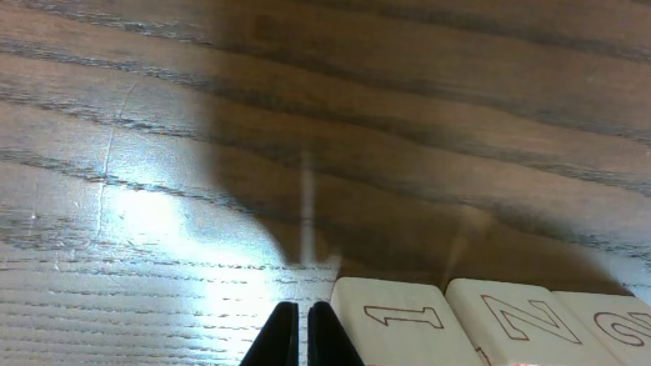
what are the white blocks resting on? a wood-grain surface
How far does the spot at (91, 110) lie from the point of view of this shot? ~8.5 cm
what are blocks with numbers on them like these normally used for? learning to count or play
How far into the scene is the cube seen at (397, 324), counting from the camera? ~9.4 cm
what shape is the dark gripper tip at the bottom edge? two pointed prongs
